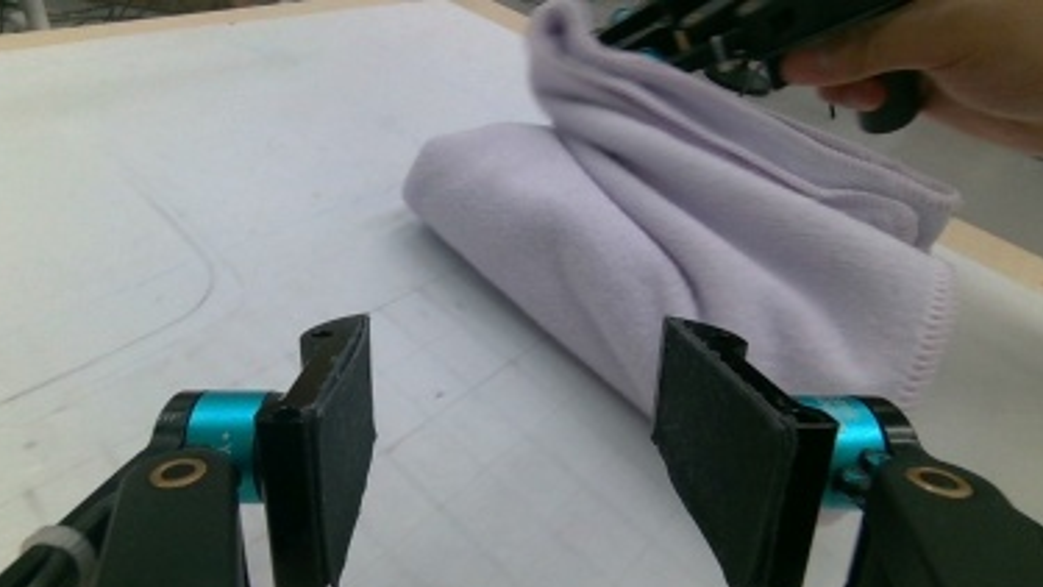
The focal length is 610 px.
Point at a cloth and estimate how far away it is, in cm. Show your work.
Position in the image: (674, 204)
Edge pixels: (461, 133), (932, 367)
Size in the image = √((932 - 461)² + (367 - 133)²) = 526 px
Actual size ≈ 17.3 cm
Depth = focal length · actual size / size in the image = 610 · 17.3 / 526 = 20.1 cm
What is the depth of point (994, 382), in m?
0.256
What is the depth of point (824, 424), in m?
0.069
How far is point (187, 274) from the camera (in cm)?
21.8
